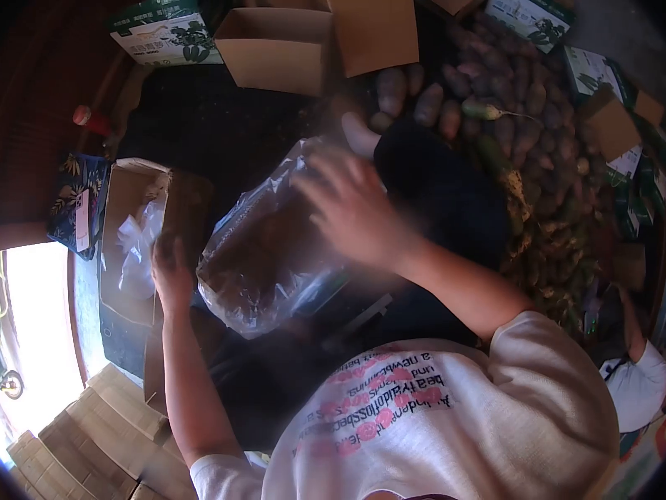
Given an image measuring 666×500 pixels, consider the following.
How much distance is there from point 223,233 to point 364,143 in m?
0.369

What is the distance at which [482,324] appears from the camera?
26.7 cm

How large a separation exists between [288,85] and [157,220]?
1.602 ft

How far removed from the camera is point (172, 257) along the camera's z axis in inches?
12.45

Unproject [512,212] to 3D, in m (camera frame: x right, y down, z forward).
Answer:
(0.548, -0.114, 0.636)

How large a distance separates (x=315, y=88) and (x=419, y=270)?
1.899 feet

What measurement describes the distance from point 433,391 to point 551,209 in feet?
2.796

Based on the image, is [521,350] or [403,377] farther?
[403,377]

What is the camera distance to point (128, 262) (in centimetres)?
42.1

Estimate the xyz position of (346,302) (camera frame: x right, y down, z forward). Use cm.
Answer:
(3.9, 15.3, 73.2)

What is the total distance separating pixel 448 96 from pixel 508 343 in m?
0.755

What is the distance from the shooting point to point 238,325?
14.20 inches

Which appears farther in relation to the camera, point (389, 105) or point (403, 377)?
point (389, 105)

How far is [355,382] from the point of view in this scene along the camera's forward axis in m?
0.299

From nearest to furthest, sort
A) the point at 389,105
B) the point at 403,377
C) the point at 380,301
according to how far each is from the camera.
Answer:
the point at 403,377 → the point at 389,105 → the point at 380,301

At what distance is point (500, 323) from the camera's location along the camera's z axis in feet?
0.826

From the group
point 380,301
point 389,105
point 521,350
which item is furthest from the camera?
point 380,301

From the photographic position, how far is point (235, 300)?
36.1cm

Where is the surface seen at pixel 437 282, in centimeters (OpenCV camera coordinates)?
(11.6, 3.6, 26.7)

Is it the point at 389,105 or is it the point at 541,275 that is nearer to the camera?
the point at 389,105

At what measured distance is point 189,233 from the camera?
19.26 inches

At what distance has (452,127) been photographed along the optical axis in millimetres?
617

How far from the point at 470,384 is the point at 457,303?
4.43 inches
